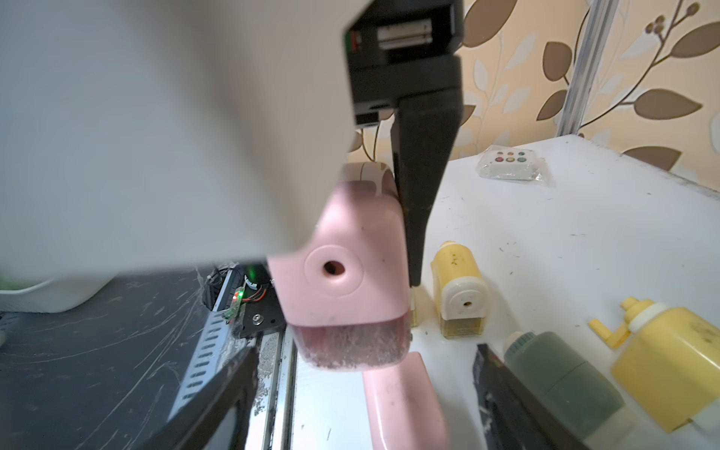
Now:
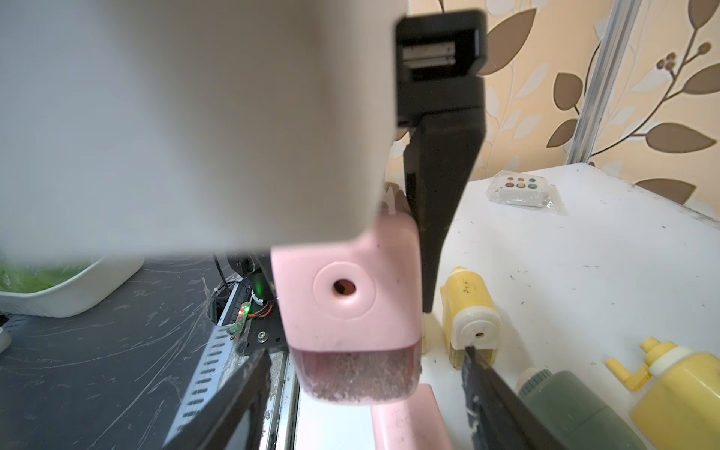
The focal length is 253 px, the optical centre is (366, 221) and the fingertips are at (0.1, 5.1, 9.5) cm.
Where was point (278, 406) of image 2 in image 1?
[276, 383]
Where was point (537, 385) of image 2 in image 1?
[521, 346]
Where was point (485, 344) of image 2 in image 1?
[474, 312]
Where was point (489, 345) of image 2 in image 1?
[478, 314]
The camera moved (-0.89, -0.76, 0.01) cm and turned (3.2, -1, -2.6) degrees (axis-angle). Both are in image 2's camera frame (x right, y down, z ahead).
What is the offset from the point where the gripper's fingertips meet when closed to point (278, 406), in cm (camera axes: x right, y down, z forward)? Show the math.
In image 1: (276, 383)
Lens distortion: small
Corrected for the turn = (276, 383) rotated by (-3.2, 1, 2.6) degrees = (270, 398)
Parallax in x = 270 - 278 = -8 px, too small to triangulate
Estimated depth ≈ 28.1 cm
Right of the camera ≈ -9.8 cm
Down from the camera ≈ 19.3 cm
From the fingertips = (right, down, depth) - fingertips = (-9.8, 19.3, 28.1) - (0.1, 5.1, 9.5) = (-9.9, 14.2, 18.6) cm
Is that point where the fingertips would close? no
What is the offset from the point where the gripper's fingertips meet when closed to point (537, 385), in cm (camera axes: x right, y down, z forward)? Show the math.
In image 1: (521, 346)
Lens distortion: small, but non-square pixels can throw off triangulation
Estimated depth ≈ 19.6 cm
Right of the camera ≈ 13.3 cm
Down from the camera ≈ 11.9 cm
From the fingertips = (right, down, depth) - fingertips = (13.3, 11.9, 19.6) - (0.1, 5.1, 9.5) = (13.2, 6.8, 10.1) cm
Is that point where the fingertips would close? no
